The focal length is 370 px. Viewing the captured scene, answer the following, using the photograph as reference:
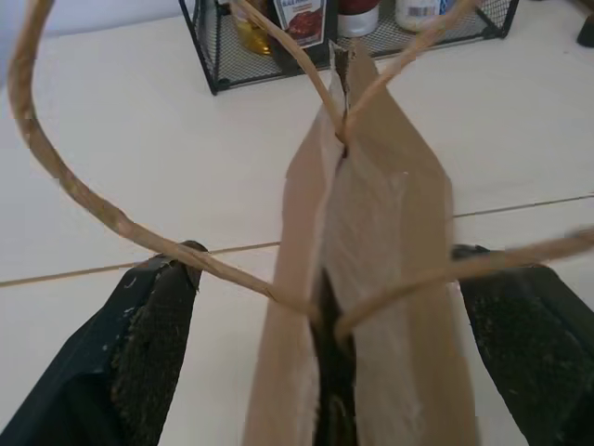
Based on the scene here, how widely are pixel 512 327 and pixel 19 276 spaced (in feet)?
1.092

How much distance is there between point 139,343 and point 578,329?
0.249 ft

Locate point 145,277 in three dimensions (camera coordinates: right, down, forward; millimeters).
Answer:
(-30, 11, 74)

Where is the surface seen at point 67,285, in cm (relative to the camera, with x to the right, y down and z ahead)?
(-16.8, 4.5, 26.8)

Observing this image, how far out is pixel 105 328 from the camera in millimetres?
63

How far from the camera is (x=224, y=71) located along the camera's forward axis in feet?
1.273

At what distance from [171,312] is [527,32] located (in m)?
0.431

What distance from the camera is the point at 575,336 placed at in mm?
60

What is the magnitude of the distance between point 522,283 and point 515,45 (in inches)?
14.59

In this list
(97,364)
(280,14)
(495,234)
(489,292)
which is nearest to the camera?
(97,364)

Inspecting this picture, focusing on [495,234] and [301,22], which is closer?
[495,234]

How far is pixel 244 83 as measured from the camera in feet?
1.230

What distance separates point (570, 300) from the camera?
6.7 centimetres

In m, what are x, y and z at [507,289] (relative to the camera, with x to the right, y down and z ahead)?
(0.044, 0.013, 0.075)

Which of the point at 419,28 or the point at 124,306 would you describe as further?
the point at 419,28

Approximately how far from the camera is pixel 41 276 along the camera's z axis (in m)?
0.278

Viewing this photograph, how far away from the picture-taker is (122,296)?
0.070 meters

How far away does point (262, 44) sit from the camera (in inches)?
15.12

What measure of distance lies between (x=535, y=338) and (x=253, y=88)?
1.152 feet

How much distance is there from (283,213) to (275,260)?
4.1 cm

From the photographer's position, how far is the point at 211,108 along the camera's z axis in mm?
360

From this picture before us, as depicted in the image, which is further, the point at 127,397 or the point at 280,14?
the point at 280,14

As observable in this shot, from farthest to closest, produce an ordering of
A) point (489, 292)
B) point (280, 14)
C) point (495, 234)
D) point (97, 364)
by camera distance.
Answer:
point (280, 14) > point (495, 234) > point (489, 292) > point (97, 364)
